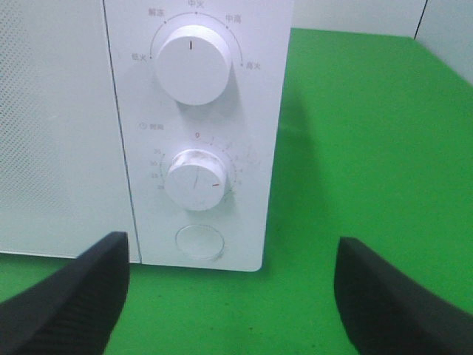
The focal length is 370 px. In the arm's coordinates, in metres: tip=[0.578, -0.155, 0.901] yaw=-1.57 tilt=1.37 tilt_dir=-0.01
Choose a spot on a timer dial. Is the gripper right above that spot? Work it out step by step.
Timer dial: pixel (194, 181)
Going straight down, the gripper lands: below the picture
Error right in the picture ≈ -0.022 m
Error up in the picture ≈ 0.094 m
Picture right, in the arm's axes = (cos(yaw), sin(yaw)) = (cos(-1.57), sin(-1.57)) = (0.001, -1.000)
Picture up, in the arm's axes = (-sin(yaw), cos(yaw)) = (1.000, 0.001)
Move = error right × picture right + error up × picture up = -0.022 × (0.001, -1.000) + 0.094 × (1.000, 0.001) = (0.094, 0.022) m
New position = tip + move = (0.578, -0.155) + (0.094, 0.022) = (0.672, -0.133) m
Distance to move = √(0.094² + 0.022²) = 0.097 m
Lined up (within 0.02 m)? 0.097 ≥ 0.02, so no
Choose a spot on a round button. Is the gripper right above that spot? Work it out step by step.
Round button: pixel (200, 241)
Going straight down, the gripper lands: below the picture
Error right in the picture ≈ -0.017 m
Error up in the picture ≈ 0.109 m
Picture right, in the arm's axes = (cos(yaw), sin(yaw)) = (cos(-1.57), sin(-1.57)) = (0.001, -1.000)
Picture up, in the arm's axes = (-sin(yaw), cos(yaw)) = (1.000, 0.001)
Move = error right × picture right + error up × picture up = -0.017 × (0.001, -1.000) + 0.109 × (1.000, 0.001) = (0.109, 0.017) m
New position = tip + move = (0.578, -0.155) + (0.109, 0.017) = (0.687, -0.138) m
Distance to move = √(0.109² + 0.017²) = 0.110 m
Lined up (within 0.02 m)? 0.110 ≥ 0.02, so no
